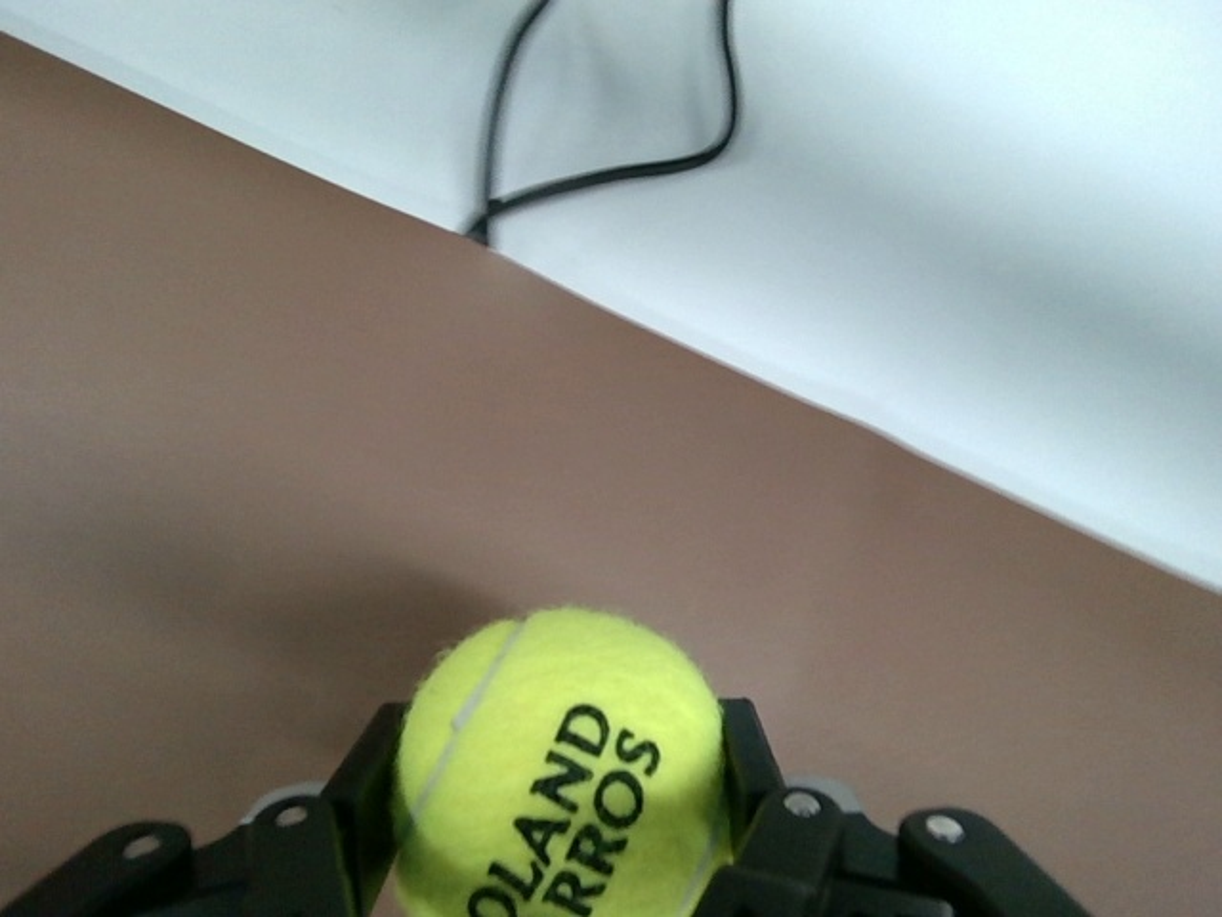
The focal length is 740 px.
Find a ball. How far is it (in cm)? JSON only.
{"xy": [562, 793], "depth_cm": 11.7}
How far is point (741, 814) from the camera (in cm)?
12.1
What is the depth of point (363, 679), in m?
0.265
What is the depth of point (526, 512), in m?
0.288
